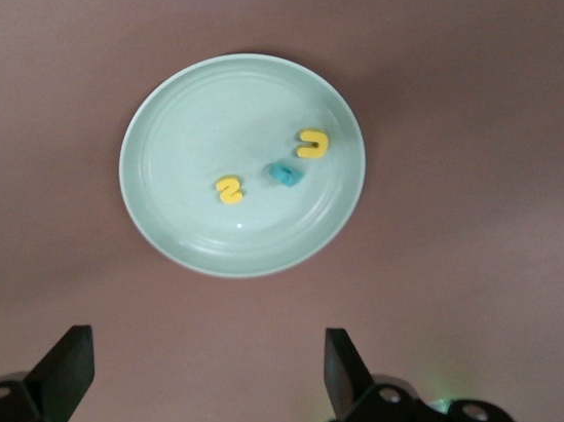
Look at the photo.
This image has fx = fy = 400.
The green plate at <186, 141> sits 19.4 cm from the gripper's fingertips.
